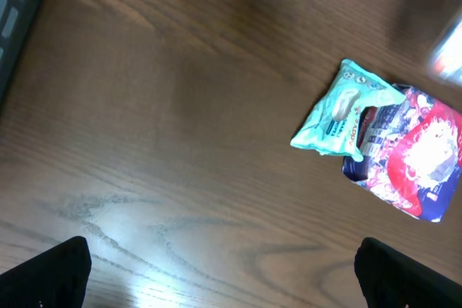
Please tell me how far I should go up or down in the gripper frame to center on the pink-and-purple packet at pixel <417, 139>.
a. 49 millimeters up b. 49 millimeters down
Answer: b.
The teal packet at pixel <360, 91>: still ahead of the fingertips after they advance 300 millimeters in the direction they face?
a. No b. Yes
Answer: a.
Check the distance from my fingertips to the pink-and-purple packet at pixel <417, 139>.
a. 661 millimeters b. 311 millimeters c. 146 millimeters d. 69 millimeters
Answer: b.
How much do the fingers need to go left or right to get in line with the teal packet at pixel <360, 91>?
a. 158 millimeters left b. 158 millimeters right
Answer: b.
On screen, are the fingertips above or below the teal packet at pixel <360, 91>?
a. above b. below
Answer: b.
